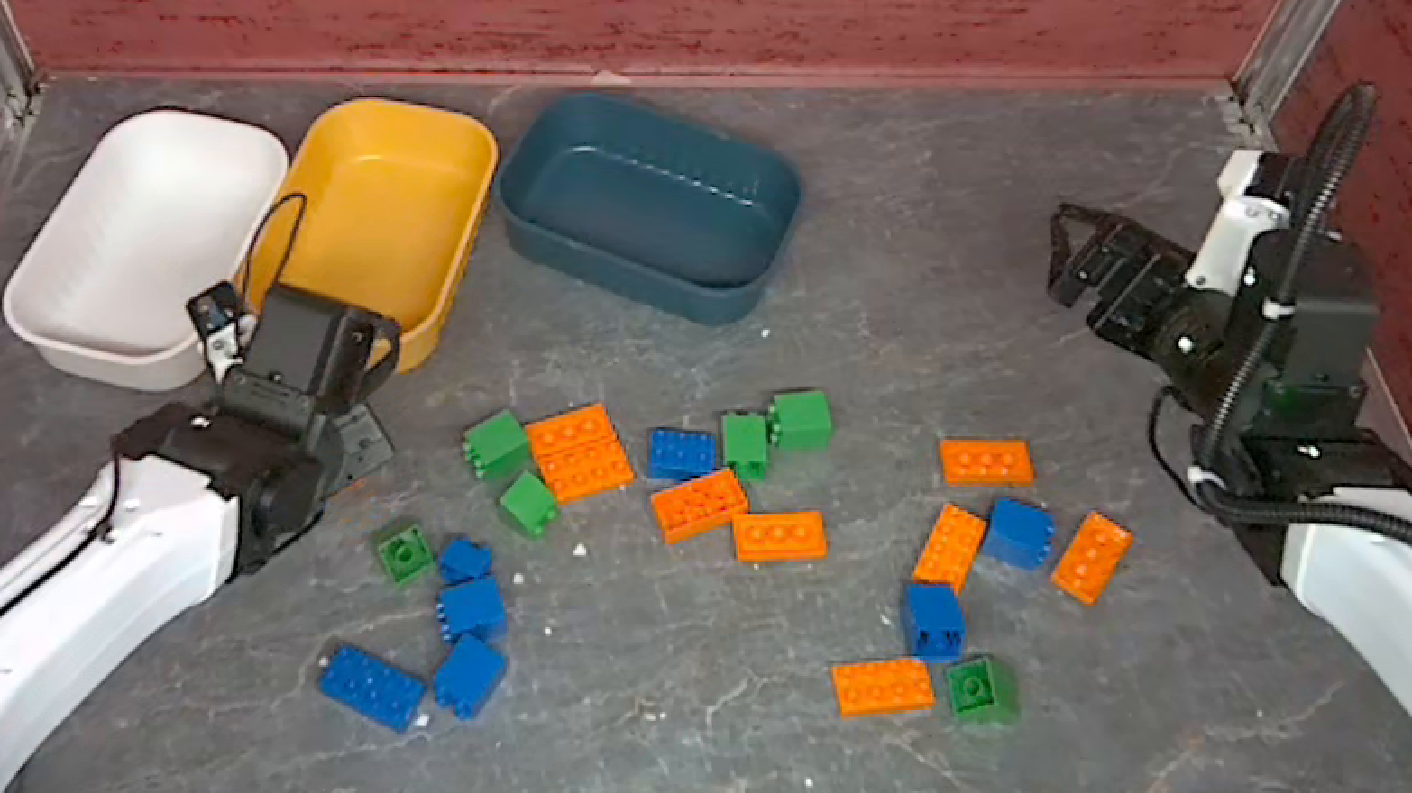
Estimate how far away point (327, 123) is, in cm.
112.3
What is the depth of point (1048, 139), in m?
1.207
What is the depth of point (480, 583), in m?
0.913
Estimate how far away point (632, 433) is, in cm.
99.8
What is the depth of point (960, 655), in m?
0.892
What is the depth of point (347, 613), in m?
0.917
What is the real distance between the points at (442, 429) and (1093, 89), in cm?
71.0
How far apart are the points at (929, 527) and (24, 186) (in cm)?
82.1
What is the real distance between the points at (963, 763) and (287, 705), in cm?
44.8
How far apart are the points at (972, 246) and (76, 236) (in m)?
0.761
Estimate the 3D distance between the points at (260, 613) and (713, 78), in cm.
64.3
